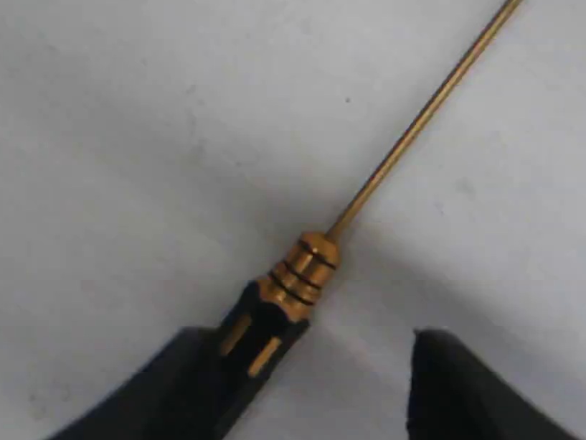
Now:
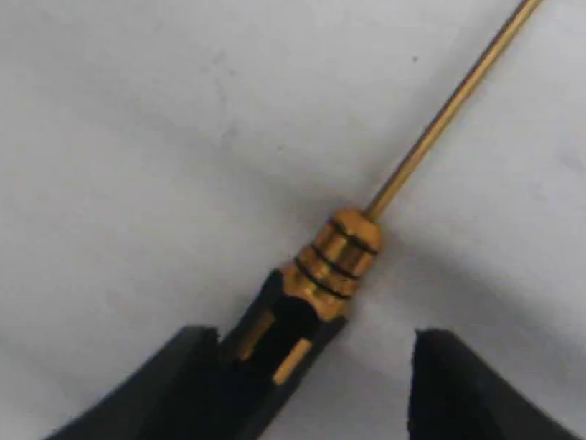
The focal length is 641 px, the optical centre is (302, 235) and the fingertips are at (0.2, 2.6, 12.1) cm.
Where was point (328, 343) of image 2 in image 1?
[294, 341]
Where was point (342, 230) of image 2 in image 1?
[308, 249]
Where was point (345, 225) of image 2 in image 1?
[310, 244]
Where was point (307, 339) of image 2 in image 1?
[278, 338]
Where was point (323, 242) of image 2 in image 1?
[292, 259]
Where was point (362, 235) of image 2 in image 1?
[325, 252]
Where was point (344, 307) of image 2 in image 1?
[308, 312]
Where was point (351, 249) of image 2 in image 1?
[316, 264]
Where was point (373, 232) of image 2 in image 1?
[333, 251]
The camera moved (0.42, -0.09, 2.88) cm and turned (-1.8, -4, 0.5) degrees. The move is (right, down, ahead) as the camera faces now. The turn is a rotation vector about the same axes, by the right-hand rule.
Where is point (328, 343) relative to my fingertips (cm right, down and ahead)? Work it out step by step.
Match in image 1: (294, 341)
Lens distortion: small
Without the rotation = (294, 341) rotated by (1.8, 4, -0.5) degrees = (340, 320)
Shift in y = 320 - 343 = -23 px
Pixels from centre = 320 - 235 = 85 px
Depth = (focal length * move down - pixels from centre * move ahead) / shift = (641 * (-0.09) - 85 * 2.88) / (-23) = (-57.69 - 244.8) / (-23) = -302.49 / (-23) = 13.2 cm
Right of the camera = (x - centre x) * depth / focal length = (328 - 302) * 13.2 / 641 = 0.5 cm
Down from the camera = (y - centre y) * depth / focal length = (343 - 235) * 13.2 / 641 = 2.2 cm
From the fingertips = (right, down, depth) - fingertips = (0.5, 2.2, 13.2) - (0.2, 2.6, 12.1) = (0.3, -0.4, 1.1) cm
Between the fingers? maybe
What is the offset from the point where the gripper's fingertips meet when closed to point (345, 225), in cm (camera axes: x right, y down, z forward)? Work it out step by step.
Match in image 1: (310, 244)
Lens distortion: small, but the shift is too small to rely on once the turn is undone
Depth by eye ≈ 12.9 cm
Right of the camera = (x - centre x) * depth / focal length = (345 - 302) * 12.9 / 641 = 0.9 cm
Down from the camera = (y - centre y) * depth / focal length = (225 - 235) * 12.9 / 641 = -0.2 cm
From the fingertips = (right, down, depth) - fingertips = (0.9, -0.2, 12.9) - (0.2, 2.6, 12.1) = (0.7, -2.8, 0.8) cm
Between the fingers? no
